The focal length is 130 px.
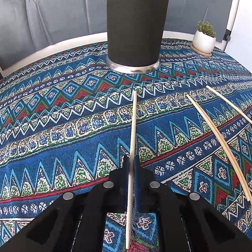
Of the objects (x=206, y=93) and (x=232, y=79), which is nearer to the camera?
(x=206, y=93)

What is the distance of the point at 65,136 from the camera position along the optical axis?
0.479 feet

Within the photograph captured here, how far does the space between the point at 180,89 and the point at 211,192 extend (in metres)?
0.166

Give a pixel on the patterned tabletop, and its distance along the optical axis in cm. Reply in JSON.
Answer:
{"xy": [47, 137], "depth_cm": 14.3}

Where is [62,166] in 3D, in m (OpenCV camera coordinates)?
(-0.069, 0.045, 0.125)

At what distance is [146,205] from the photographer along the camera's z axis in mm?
66

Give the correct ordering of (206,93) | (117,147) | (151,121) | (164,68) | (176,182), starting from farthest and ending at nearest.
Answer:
1. (164,68)
2. (206,93)
3. (151,121)
4. (117,147)
5. (176,182)

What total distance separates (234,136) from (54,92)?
1.005 ft

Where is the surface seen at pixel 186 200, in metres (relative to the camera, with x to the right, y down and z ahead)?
(0.038, 0.047, 0.065)

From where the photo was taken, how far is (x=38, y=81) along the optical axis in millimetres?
216

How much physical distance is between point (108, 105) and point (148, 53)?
0.124 m

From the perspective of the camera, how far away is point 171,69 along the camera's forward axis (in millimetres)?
243

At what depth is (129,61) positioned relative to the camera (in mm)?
213

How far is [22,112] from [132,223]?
22.7 centimetres

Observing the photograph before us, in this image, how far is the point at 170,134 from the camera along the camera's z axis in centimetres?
15.2

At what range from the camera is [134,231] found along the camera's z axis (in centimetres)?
9.0

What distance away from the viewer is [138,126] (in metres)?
0.157

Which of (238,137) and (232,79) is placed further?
(232,79)
